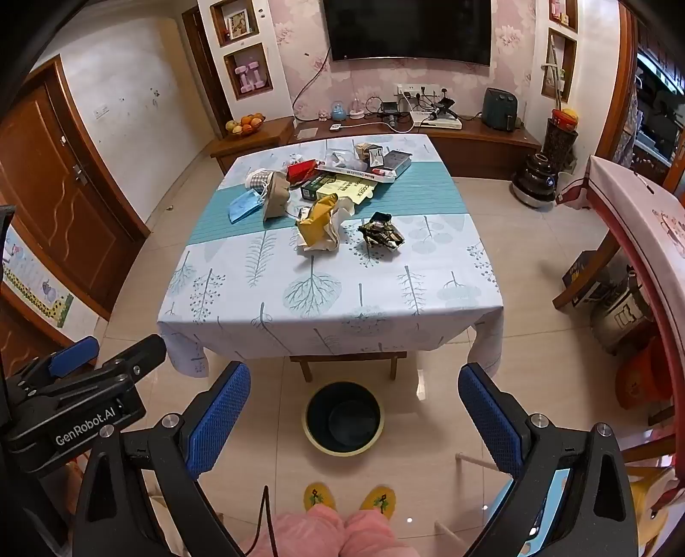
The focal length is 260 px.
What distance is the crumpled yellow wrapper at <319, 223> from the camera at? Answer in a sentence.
The range from the camera to the crumpled yellow wrapper at <319, 223> is 42.2cm.
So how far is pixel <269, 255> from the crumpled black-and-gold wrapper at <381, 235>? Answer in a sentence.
The straight-line distance between pixel <269, 255> and the crumpled black-and-gold wrapper at <381, 235> is 22.0cm.
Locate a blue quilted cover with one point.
I don't see a blue quilted cover.
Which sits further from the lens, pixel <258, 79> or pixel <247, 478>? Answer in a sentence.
As for pixel <247, 478> and pixel <258, 79>, the farther away is pixel <258, 79>.
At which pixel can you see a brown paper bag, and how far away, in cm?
<276, 195>, 50.3cm
